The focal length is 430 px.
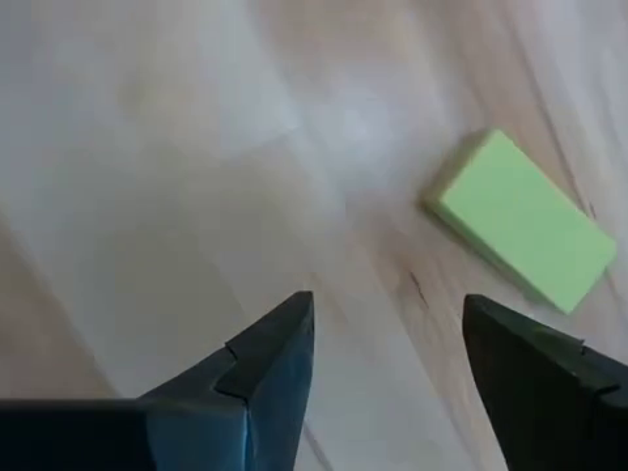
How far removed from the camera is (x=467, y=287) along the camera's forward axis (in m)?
0.141

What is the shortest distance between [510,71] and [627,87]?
47 mm

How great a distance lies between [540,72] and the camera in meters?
0.136

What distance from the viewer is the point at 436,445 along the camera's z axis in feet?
0.482

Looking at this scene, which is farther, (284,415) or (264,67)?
(264,67)

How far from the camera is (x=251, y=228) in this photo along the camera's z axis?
0.427 ft

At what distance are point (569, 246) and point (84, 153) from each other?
0.152 metres

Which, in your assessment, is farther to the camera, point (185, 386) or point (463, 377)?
point (463, 377)

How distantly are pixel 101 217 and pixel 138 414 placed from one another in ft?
0.330

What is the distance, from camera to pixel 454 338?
0.143 meters

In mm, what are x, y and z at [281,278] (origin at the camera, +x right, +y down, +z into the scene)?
(-10, 13, 133)

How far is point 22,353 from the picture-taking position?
126 millimetres

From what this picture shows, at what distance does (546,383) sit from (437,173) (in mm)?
84

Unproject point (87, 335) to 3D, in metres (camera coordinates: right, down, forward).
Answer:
(-0.065, 0.029, 0.128)

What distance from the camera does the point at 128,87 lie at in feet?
0.398

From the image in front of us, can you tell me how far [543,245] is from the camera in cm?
13.3

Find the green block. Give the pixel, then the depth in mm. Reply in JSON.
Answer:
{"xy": [523, 219], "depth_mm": 131}

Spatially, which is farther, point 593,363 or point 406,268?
point 406,268
